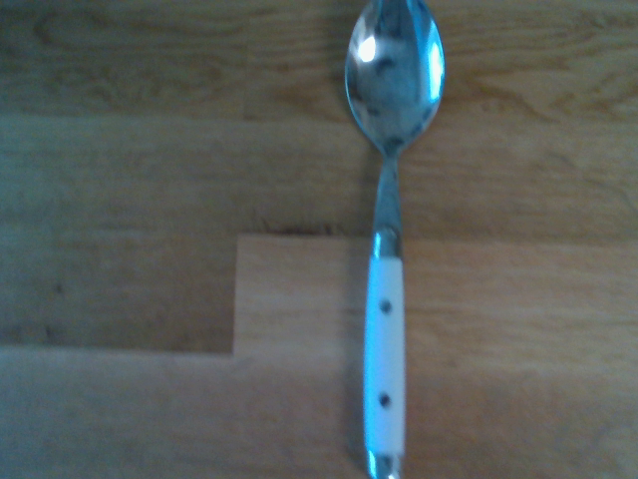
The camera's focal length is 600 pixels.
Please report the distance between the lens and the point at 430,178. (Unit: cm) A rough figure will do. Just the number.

26

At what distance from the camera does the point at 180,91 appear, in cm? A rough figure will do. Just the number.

28

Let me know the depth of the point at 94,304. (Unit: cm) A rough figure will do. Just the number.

27

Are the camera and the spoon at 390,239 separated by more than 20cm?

yes

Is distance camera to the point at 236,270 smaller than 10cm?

no

